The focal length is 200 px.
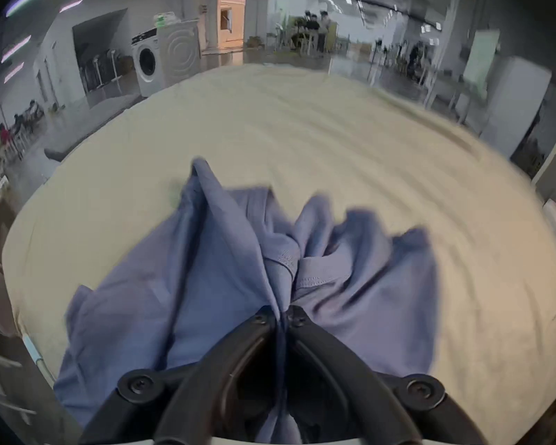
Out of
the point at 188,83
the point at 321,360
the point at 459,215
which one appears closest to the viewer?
the point at 321,360

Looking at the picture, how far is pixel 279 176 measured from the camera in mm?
241

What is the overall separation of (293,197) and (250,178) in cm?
6.0

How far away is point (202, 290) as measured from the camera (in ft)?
0.469

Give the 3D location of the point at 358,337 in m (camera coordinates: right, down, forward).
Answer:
(0.059, 0.087, 0.125)

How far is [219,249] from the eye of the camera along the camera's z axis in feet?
0.514

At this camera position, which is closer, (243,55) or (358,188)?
(358,188)

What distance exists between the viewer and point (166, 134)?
307 mm

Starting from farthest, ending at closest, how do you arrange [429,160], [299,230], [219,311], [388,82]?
[388,82] > [429,160] > [299,230] > [219,311]

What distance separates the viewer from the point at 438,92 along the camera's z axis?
3.274 m

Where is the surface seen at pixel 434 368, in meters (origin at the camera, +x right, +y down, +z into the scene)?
(0.145, 0.139, 0.112)

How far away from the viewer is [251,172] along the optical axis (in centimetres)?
24.3

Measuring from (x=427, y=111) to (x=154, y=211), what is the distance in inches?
36.44

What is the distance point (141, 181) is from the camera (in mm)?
232

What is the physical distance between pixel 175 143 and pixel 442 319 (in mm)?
437

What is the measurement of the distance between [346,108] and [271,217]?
15.45 inches

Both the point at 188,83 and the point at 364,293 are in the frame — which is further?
the point at 188,83

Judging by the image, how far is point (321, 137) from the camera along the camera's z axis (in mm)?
303

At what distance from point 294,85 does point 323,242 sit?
0.537 metres

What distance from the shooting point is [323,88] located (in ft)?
1.630

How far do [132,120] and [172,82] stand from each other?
6.137 feet

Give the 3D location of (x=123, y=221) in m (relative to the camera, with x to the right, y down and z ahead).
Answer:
(-0.185, -0.001, 0.192)

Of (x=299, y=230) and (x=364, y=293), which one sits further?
(x=299, y=230)
